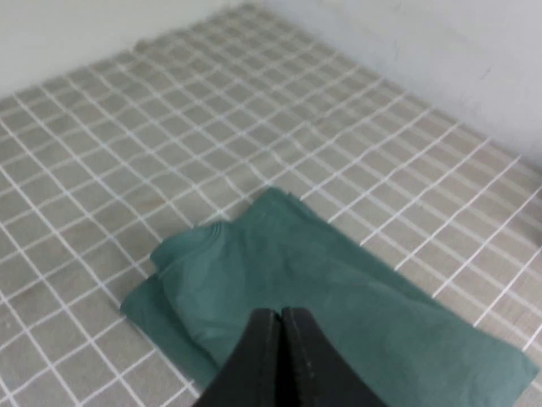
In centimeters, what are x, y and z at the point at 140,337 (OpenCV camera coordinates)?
(-12.4, 12.7, 48.3)

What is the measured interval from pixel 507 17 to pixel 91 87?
57.7 cm

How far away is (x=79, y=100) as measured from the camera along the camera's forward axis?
2.423 ft

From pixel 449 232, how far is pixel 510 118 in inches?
8.55

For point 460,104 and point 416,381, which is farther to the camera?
point 460,104

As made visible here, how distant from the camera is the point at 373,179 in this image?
0.661 metres

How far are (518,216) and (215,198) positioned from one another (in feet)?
1.212

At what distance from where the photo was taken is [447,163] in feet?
2.264

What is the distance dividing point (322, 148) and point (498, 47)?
263 mm

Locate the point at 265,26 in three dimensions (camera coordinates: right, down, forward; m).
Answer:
(-0.011, -0.317, 0.924)

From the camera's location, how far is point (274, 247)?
0.523 meters

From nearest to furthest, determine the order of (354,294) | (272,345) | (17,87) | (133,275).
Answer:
(272,345) → (354,294) → (133,275) → (17,87)

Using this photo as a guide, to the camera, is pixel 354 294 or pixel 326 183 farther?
pixel 326 183

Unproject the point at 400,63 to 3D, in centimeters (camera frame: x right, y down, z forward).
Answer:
(20.1, -21.8, 80.7)

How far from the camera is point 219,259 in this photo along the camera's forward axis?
50.8cm

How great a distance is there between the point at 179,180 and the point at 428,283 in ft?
1.038

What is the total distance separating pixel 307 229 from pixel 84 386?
277 mm

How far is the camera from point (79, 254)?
0.547 m

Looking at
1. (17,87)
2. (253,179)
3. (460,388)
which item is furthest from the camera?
(17,87)

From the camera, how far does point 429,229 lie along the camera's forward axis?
1.987 feet

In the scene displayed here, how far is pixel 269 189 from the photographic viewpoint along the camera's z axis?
0.615m

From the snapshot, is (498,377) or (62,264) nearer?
(498,377)

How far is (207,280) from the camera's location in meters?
0.483
